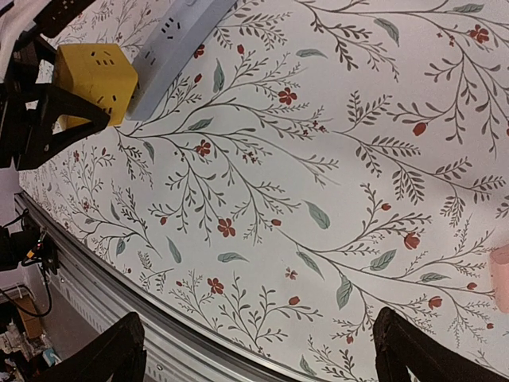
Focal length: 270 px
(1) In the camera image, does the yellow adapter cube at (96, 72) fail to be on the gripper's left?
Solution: no
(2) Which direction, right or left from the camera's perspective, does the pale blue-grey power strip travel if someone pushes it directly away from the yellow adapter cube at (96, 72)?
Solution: right
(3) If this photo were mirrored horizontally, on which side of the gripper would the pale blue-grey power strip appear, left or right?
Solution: right
